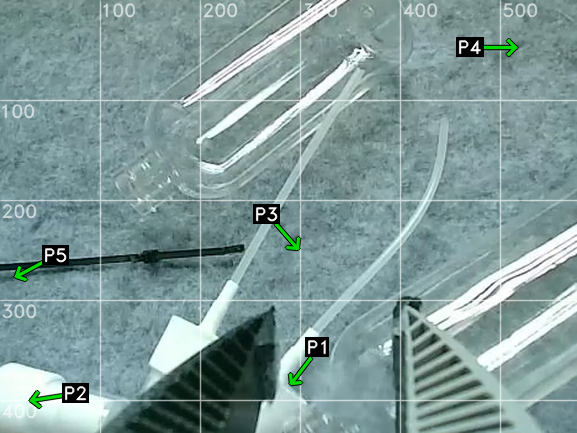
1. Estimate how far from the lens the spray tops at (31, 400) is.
0.162 meters
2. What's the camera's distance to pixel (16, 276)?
0.206 meters
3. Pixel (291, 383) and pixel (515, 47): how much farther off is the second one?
0.041 meters
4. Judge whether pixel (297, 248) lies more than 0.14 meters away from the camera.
yes
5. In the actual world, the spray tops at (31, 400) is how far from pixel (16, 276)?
0.059 meters
